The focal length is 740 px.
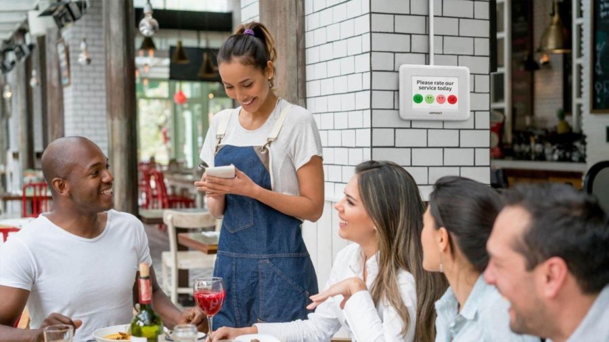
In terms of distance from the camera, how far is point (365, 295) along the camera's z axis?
207cm

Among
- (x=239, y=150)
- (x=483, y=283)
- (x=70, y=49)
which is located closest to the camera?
(x=483, y=283)

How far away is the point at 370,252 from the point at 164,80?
68.8ft

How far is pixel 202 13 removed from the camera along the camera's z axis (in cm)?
1327

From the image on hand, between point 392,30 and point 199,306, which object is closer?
point 199,306

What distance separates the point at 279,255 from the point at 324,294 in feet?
1.53

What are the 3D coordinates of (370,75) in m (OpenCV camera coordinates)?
(0.32, -0.47, 3.63)

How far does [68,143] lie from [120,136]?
5248 mm

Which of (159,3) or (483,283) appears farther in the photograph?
(159,3)

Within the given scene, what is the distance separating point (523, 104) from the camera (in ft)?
38.8

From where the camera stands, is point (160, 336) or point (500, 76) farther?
point (500, 76)

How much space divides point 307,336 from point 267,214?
438mm

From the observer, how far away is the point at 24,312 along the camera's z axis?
3031mm

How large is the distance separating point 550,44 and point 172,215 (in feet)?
17.0

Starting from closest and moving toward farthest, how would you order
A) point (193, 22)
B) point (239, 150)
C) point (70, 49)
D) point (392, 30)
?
1. point (239, 150)
2. point (392, 30)
3. point (70, 49)
4. point (193, 22)

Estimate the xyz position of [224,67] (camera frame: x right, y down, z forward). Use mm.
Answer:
(-272, -353, 2508)

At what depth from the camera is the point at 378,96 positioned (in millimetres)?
3658

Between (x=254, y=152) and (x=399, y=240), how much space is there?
0.65 meters

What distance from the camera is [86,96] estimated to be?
36.3 feet

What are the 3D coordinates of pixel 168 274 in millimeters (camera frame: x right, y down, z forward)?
(-1342, 1021, 7305)

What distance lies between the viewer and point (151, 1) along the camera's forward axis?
45.2 feet

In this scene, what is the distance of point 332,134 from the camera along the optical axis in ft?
13.2

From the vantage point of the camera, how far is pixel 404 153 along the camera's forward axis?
3.71m
